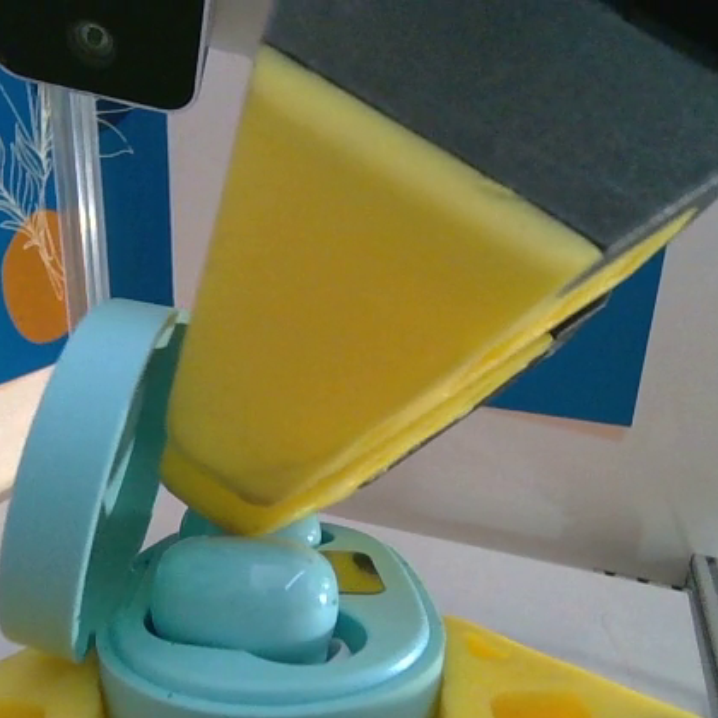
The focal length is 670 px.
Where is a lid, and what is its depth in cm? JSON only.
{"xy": [67, 488], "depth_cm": 6.5}
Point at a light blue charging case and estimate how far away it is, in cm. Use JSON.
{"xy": [264, 712], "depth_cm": 6.4}
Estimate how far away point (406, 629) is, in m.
0.076
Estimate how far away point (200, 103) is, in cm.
75.4
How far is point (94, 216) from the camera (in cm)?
84.7
